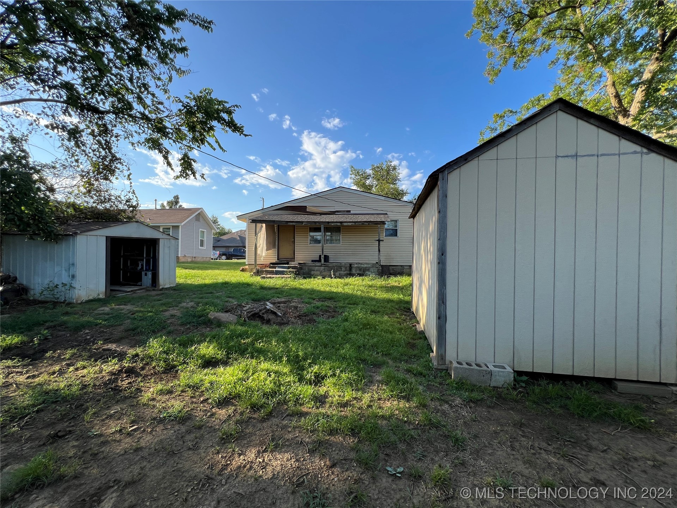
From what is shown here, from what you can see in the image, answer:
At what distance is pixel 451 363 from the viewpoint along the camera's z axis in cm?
310

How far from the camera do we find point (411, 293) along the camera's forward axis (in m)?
7.21

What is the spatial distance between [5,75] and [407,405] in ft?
34.7

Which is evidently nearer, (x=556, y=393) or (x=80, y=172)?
(x=556, y=393)

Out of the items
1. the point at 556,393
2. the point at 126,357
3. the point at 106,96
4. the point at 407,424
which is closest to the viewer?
the point at 407,424

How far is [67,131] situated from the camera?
6.22 meters

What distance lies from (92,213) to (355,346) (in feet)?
38.5

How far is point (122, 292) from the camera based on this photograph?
800 centimetres

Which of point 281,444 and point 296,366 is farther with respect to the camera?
point 296,366

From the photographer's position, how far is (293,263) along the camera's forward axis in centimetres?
1316

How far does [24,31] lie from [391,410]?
8273 mm

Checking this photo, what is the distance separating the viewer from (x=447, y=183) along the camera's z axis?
314 centimetres

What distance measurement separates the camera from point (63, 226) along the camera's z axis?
23.1 feet

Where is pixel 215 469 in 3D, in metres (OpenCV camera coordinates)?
(-0.90, 1.58, 1.75)

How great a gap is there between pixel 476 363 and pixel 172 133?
27.7 ft

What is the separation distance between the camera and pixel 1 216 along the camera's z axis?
18.7 ft

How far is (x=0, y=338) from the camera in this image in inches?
150

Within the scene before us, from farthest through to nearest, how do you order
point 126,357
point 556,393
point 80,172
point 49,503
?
point 80,172 > point 126,357 > point 556,393 > point 49,503

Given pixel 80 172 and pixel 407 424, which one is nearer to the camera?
pixel 407 424

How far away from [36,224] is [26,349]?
428cm

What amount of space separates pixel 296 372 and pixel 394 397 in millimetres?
1231

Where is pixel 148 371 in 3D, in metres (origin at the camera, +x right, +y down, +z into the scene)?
(-2.50, 1.54, 3.14)

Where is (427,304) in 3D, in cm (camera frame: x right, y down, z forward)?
(155, 88, 417)
